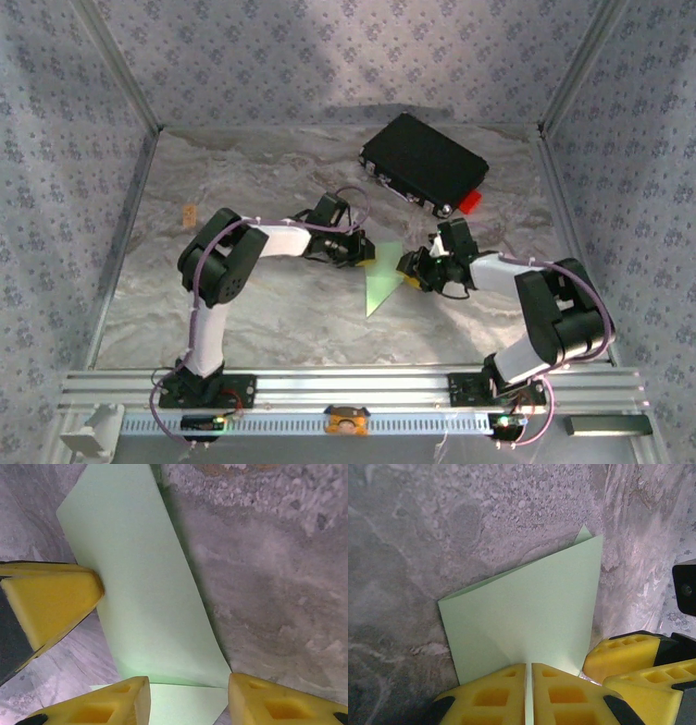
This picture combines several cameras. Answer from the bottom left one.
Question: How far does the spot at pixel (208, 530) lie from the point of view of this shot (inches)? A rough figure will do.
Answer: It's about 3 inches away.

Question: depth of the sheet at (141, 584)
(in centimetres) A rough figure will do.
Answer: Its depth is about 11 centimetres.

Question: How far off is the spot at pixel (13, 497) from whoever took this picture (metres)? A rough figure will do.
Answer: Depth: 0.21 metres.

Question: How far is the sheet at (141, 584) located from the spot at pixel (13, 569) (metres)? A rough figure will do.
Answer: I get 0.07 metres.

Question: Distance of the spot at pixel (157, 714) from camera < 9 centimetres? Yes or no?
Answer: No

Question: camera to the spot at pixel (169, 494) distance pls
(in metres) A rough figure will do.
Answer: Looks like 0.08 metres.

